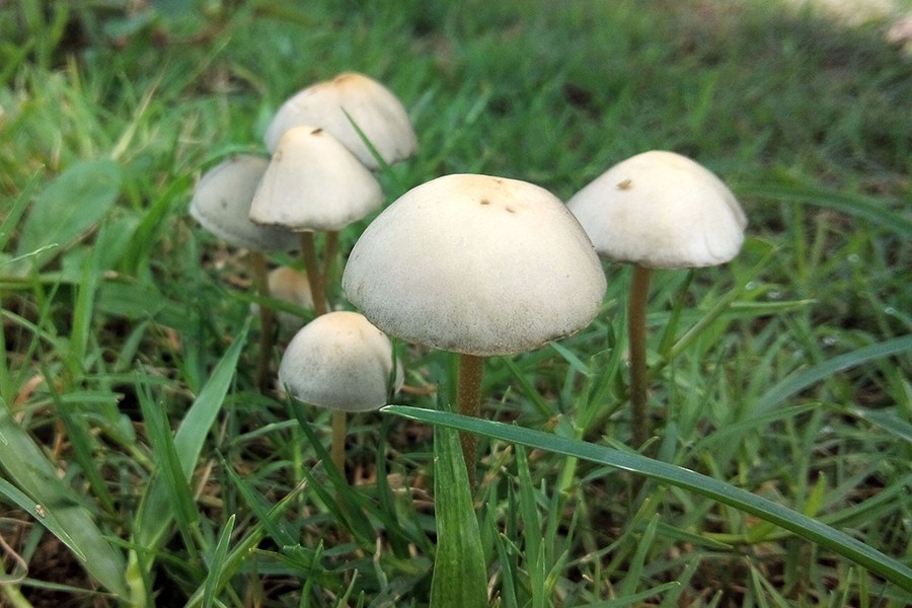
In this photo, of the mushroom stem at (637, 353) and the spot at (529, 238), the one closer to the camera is the spot at (529, 238).
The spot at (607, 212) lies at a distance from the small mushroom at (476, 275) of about 1 inch.
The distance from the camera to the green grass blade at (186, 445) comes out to 6 inches.
